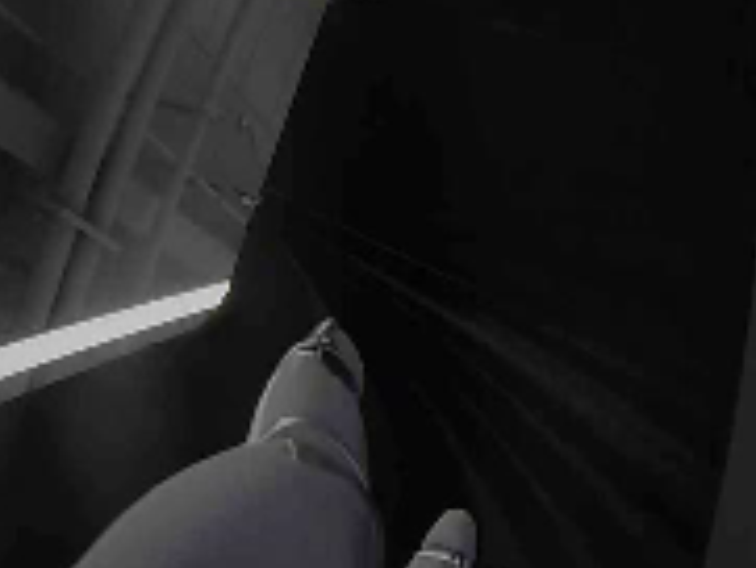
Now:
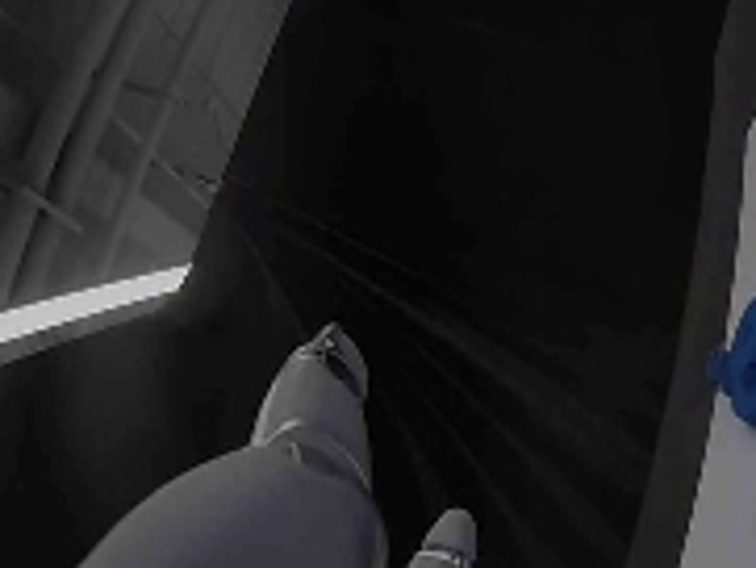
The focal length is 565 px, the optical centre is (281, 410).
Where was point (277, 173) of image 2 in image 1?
[317, 186]
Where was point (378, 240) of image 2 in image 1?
[421, 250]
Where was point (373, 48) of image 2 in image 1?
[410, 55]
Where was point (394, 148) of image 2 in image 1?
[435, 156]
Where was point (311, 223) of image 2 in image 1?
[353, 235]
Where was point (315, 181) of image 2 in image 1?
[356, 193]
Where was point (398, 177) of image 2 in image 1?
[440, 185]
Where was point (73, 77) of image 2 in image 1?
[108, 97]
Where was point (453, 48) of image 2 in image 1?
[491, 51]
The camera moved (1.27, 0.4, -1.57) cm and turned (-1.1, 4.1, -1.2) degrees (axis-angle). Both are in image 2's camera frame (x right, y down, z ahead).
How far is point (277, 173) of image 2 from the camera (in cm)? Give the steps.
Match in image 1: (317, 186)
Lens distortion: too large to triangulate
Estimated depth ~ 145.5 cm
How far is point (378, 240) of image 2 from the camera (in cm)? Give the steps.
Match in image 1: (421, 250)
Lens distortion: too large to triangulate
Estimated depth ~ 130.2 cm
